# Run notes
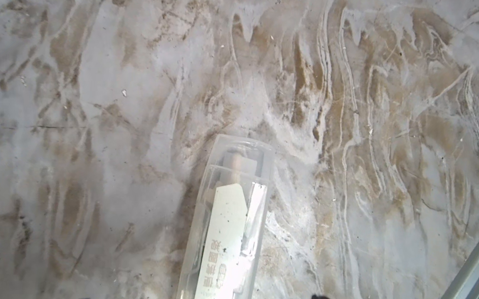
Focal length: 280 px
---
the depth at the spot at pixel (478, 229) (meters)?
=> 0.264 metres
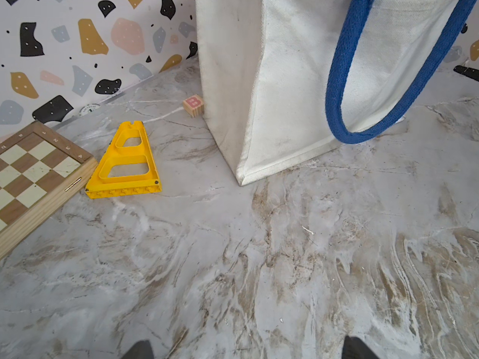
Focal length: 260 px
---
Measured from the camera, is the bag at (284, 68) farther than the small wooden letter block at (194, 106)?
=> No
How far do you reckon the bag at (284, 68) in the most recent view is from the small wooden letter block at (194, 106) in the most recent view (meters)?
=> 0.216 metres
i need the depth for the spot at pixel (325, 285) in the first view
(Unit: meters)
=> 0.206 metres
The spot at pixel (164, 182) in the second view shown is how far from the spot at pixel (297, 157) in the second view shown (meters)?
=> 0.193 metres
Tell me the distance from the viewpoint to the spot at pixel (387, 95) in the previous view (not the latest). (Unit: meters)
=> 0.247 metres
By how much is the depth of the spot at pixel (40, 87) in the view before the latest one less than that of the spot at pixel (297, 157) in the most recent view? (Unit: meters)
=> 0.216 metres
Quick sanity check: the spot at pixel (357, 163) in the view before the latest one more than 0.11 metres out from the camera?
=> Yes
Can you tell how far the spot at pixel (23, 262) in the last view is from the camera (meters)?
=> 0.303 metres
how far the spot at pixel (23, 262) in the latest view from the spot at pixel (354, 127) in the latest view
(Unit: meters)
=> 0.439 metres
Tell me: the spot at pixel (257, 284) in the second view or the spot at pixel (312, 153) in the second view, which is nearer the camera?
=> The spot at pixel (257, 284) in the second view
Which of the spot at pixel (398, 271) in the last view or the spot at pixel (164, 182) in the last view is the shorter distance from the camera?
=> The spot at pixel (398, 271) in the last view
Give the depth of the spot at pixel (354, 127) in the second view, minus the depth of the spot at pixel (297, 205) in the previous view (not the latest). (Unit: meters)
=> 0.143 metres
